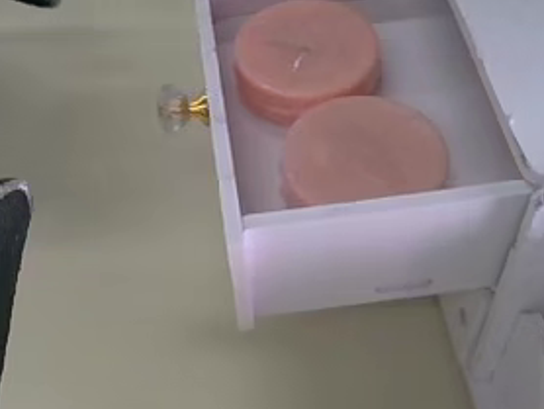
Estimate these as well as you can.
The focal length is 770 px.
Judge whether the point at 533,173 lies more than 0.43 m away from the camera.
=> no
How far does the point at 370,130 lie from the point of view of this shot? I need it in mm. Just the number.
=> 266
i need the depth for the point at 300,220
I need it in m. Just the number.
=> 0.218
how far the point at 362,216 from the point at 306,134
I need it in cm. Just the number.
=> 5.5
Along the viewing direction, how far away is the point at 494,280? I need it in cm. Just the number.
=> 25.8
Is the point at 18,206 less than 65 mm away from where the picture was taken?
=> no
